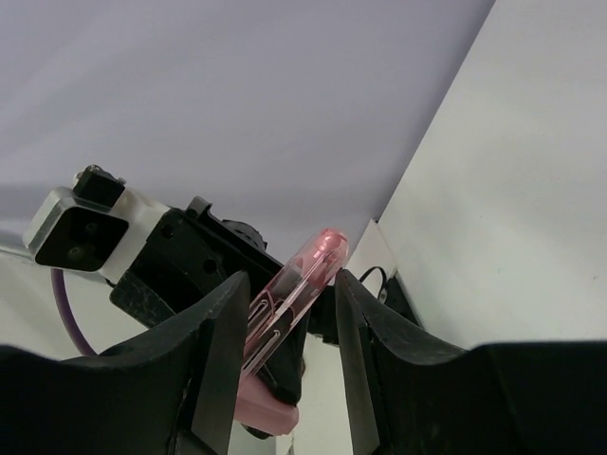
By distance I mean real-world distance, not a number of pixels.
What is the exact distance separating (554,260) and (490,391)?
38.1 centimetres

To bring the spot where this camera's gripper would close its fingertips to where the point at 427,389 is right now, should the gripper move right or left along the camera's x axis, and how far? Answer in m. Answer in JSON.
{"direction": "right", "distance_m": 0.020}

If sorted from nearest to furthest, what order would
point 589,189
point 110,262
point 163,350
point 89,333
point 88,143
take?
point 163,350 < point 110,262 < point 589,189 < point 88,143 < point 89,333

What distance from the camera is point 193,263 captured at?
0.206m

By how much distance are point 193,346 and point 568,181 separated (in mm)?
398

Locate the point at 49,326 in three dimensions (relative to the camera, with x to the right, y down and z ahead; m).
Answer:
(-0.589, 0.222, 0.853)

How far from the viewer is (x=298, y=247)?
80.3cm

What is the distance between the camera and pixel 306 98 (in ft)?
2.155

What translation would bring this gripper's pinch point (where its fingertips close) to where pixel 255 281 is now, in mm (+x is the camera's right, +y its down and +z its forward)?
(-24, 10, 69)

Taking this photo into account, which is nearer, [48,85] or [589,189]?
[589,189]

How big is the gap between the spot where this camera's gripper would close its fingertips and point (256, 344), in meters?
0.035

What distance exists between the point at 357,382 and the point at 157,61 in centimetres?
65.5

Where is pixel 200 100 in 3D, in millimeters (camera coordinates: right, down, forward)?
(-180, -222, 642)

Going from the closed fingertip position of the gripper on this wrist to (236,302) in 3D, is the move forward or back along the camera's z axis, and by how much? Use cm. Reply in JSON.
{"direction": "back", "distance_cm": 3.1}

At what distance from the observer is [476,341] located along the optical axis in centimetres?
40.7

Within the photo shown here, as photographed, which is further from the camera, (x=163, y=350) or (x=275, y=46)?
(x=275, y=46)

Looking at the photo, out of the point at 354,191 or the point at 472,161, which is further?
the point at 354,191

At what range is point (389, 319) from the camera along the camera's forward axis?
9.3 centimetres

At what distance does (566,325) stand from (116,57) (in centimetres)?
69.6

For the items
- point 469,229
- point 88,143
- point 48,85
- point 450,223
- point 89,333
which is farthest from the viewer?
point 89,333

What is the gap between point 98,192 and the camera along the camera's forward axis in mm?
218

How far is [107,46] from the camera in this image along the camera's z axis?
58.7 centimetres

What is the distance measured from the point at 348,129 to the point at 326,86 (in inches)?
3.37

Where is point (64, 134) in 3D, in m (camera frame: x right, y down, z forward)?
(-0.421, -0.168, 0.647)

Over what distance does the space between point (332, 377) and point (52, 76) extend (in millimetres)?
720

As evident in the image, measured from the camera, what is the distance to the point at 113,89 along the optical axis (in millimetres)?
619

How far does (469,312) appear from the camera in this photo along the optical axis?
43.2 cm
